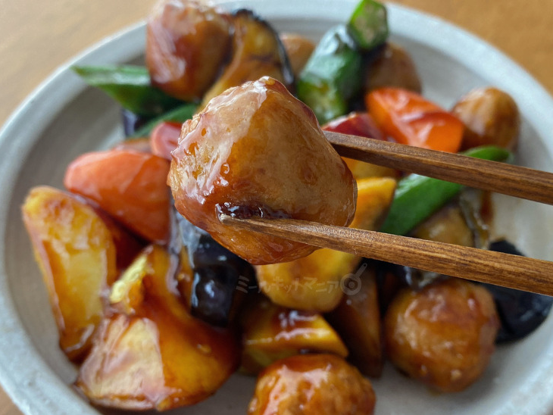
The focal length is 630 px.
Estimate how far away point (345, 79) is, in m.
0.209
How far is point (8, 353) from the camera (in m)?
0.169
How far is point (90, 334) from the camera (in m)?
0.181
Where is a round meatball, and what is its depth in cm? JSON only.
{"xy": [259, 170], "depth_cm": 12.3}
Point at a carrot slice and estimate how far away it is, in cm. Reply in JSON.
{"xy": [126, 188], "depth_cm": 18.3}
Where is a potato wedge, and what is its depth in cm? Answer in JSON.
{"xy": [71, 262], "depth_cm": 17.9}
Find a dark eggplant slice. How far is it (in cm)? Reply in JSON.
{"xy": [214, 276], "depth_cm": 16.8}
